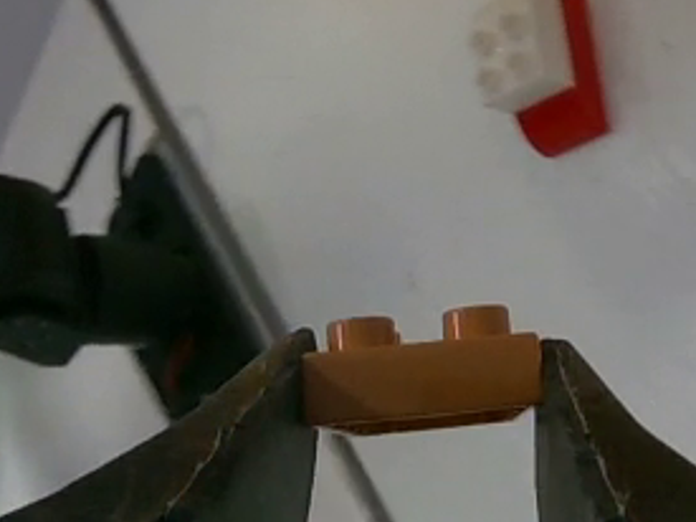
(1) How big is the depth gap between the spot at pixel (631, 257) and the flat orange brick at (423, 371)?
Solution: 9.3 inches
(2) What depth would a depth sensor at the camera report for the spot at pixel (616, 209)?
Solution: 14.6 inches
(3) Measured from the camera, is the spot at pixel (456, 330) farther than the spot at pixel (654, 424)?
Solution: no
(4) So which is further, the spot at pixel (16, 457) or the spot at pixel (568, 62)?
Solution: the spot at pixel (16, 457)
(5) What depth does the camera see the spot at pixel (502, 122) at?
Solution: 16.6 inches
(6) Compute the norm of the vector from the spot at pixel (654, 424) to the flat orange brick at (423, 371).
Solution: 9.8 inches
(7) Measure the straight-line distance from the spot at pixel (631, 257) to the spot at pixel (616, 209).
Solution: 0.8 inches
